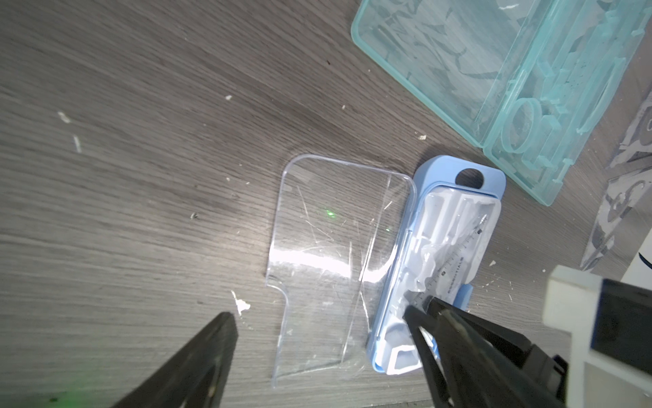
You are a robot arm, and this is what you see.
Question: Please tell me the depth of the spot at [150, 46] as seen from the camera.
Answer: ~4.1 inches

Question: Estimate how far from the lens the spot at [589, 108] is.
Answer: ~10.3 inches

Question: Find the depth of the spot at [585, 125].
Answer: ~10.6 inches

